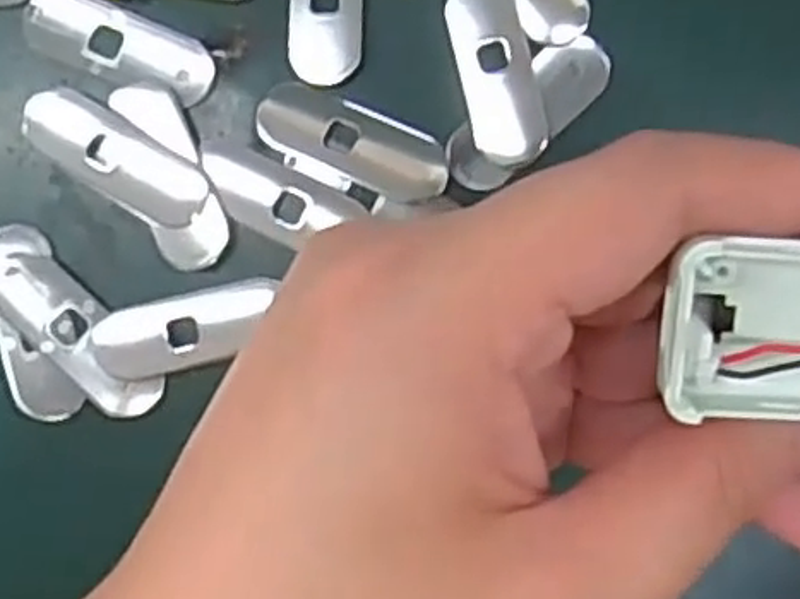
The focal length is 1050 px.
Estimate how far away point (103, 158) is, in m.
0.268
